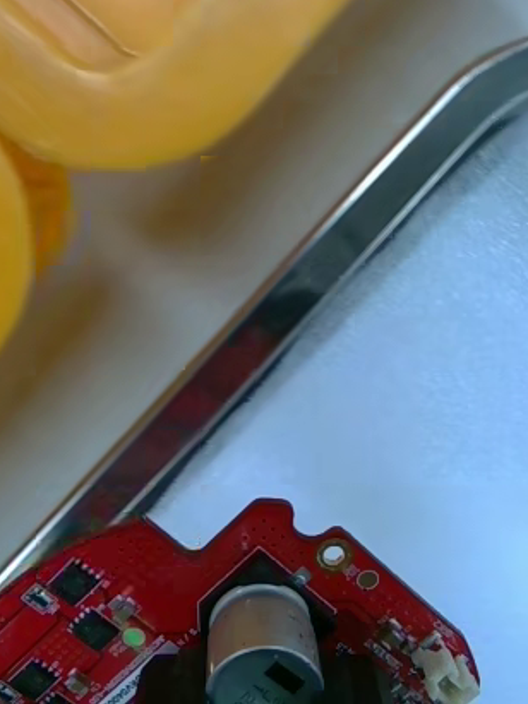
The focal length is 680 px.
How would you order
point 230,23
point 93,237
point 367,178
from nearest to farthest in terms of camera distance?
point 230,23, point 367,178, point 93,237

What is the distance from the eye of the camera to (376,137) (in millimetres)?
167

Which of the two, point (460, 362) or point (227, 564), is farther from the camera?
point (460, 362)

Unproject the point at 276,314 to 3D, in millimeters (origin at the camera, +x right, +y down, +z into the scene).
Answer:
(3, -8, 148)

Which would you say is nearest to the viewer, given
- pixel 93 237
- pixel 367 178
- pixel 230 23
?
pixel 230 23

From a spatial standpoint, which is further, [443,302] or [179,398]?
[443,302]

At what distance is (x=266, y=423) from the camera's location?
0.18m

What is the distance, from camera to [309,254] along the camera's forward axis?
144mm

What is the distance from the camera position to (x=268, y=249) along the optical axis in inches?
6.85

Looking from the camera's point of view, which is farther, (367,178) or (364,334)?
(364,334)

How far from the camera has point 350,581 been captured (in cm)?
11.1

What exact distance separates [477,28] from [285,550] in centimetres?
13.0

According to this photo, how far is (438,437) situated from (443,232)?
0.187 ft

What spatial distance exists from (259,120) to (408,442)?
95 millimetres

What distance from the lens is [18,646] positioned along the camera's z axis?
0.360 feet

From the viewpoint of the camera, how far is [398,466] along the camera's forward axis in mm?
190

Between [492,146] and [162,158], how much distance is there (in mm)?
100

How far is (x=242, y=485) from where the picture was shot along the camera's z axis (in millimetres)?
189

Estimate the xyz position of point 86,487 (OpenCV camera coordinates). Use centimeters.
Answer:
(-4.2, 3.2, 15.8)

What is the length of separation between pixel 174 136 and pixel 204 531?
0.13 metres

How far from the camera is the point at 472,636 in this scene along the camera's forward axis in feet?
0.69

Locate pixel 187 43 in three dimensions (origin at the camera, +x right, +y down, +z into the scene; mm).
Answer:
(-11, -44, 95)

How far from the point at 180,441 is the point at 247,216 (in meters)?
0.06
